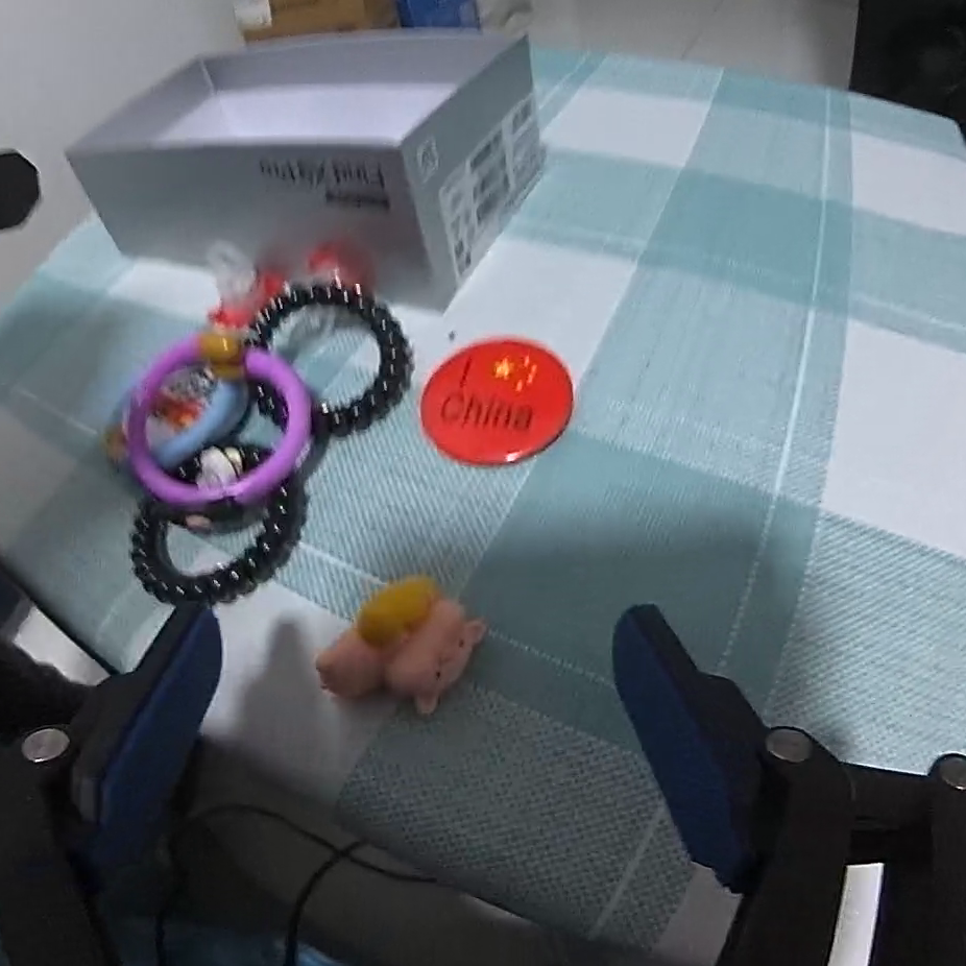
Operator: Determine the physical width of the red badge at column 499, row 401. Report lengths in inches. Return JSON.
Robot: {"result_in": 1.6}
